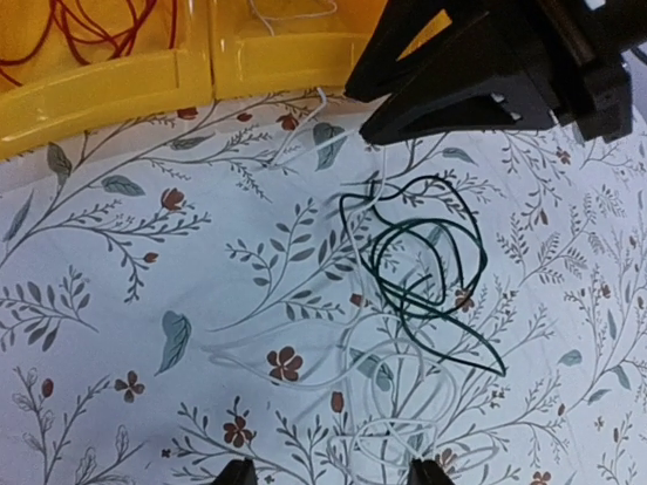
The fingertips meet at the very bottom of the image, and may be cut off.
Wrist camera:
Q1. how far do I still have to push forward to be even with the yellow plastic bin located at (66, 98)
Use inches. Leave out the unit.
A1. 3.6

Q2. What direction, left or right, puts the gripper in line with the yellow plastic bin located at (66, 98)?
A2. left

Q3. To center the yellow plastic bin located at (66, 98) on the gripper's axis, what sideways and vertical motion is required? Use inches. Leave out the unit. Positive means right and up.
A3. -4.6, 3.9

